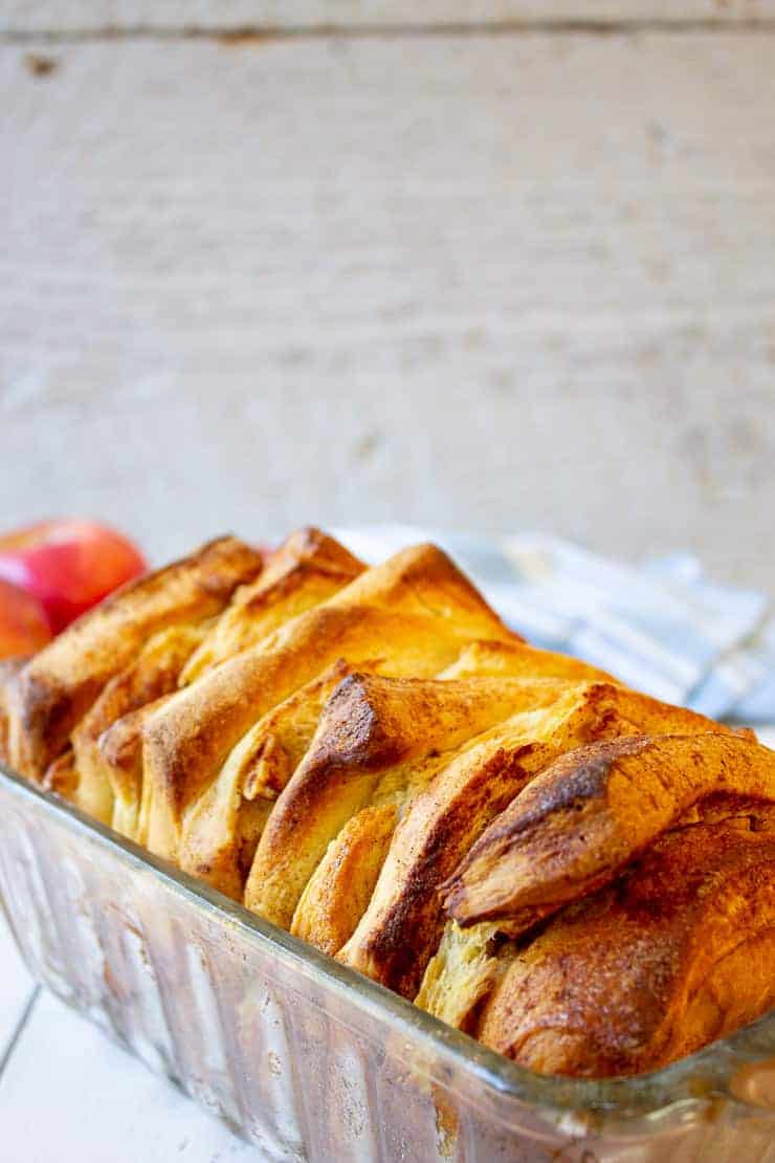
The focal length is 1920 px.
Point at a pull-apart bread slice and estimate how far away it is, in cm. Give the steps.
Pixel: (475, 806)
Opposite edges: (342, 960), (612, 684)
Apparent size = sqrt((612 - 342)**2 + (960 - 684)**2) = 386 px
Physical size ~ 8.5 cm
Depth = focal length * physical size / apparent size = 1920 * 8.5 / 386 = 42.3 cm
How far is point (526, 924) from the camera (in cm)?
39.5
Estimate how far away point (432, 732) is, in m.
0.444
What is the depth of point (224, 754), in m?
0.483
